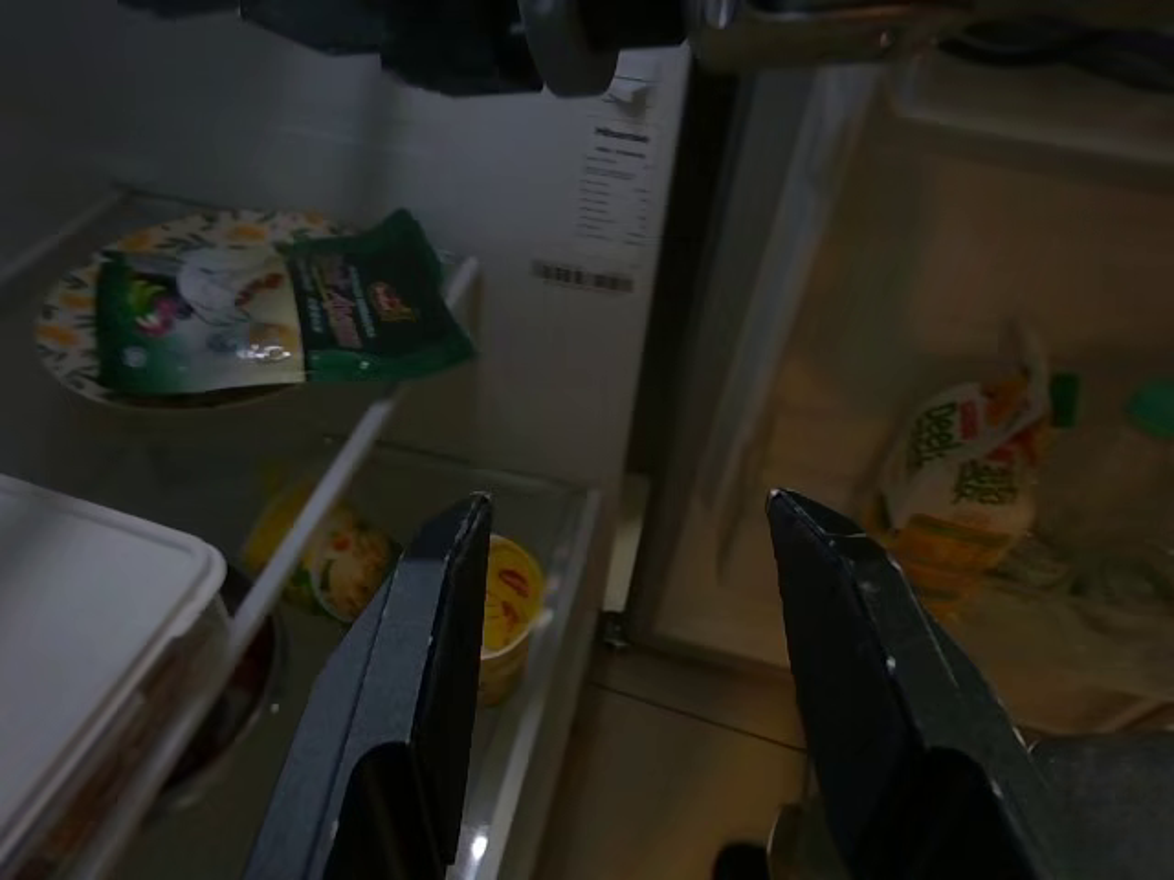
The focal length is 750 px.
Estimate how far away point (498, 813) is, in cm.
43.8
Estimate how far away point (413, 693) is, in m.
0.07
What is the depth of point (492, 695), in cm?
46.7
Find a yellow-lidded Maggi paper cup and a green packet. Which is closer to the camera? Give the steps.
Yellow-lidded Maggi paper cup: at (516, 585), depth ≈ 44.3 cm
Green packet: at (349, 307), depth ≈ 40.2 cm
Compare the depths: 40.2 < 44.3
Answer: green packet
